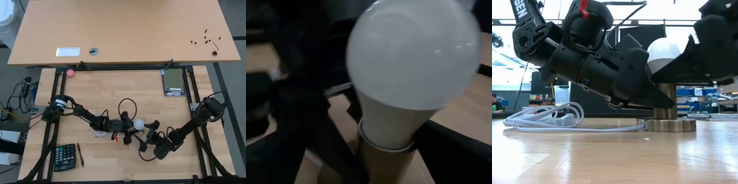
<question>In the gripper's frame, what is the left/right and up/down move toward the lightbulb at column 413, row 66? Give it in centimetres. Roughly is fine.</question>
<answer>2 cm right / 4 cm up</answer>
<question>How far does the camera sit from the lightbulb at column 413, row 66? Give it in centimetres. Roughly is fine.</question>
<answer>roughly 6 cm</answer>
